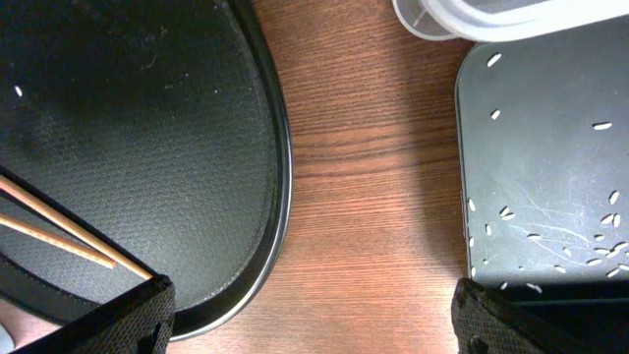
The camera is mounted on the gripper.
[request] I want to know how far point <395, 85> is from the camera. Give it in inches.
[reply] 6.8 in.
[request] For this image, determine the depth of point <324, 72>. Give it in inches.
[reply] 7.0 in.
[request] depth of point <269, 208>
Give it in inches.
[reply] 8.5 in.
